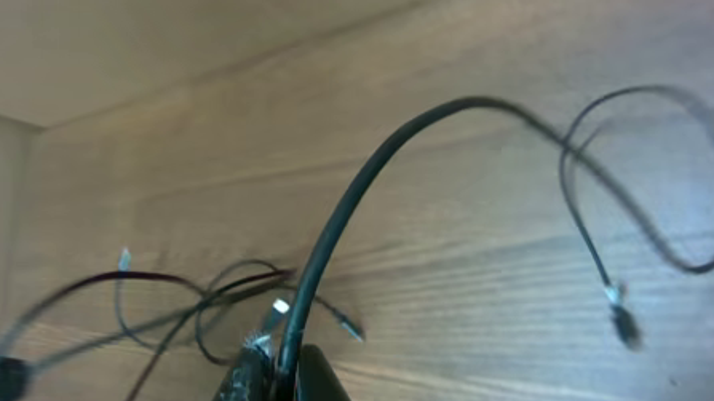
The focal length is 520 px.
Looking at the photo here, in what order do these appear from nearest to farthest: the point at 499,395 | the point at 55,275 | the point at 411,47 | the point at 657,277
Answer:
the point at 657,277 → the point at 499,395 → the point at 411,47 → the point at 55,275

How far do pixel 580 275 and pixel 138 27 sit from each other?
1.807 feet

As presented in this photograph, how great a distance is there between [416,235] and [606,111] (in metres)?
0.195

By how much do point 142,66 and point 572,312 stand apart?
0.617m

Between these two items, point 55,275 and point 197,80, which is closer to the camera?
point 197,80

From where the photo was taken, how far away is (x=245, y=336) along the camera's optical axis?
0.609 metres

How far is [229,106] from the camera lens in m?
0.696

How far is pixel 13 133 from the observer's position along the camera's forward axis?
3.214ft

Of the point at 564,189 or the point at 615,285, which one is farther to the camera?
the point at 564,189

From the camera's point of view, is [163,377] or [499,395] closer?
[499,395]

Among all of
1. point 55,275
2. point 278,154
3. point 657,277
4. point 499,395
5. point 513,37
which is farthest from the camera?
point 55,275

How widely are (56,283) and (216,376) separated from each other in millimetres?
426

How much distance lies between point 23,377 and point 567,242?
1.318 ft

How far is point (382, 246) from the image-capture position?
1.759ft

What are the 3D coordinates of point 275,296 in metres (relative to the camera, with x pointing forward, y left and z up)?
(0.596, 0.096, -0.110)

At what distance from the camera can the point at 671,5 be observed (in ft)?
1.443

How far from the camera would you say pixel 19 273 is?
0.928 meters

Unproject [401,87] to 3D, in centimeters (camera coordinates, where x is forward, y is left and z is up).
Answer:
(55.7, -4.5, 12.1)

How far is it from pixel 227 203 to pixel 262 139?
3.76 inches

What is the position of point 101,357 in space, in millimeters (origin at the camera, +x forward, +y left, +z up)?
(748, 387, -237)

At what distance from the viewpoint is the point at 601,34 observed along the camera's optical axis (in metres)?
0.463

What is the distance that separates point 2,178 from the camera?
0.959 m

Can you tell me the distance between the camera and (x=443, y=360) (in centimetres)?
48.5
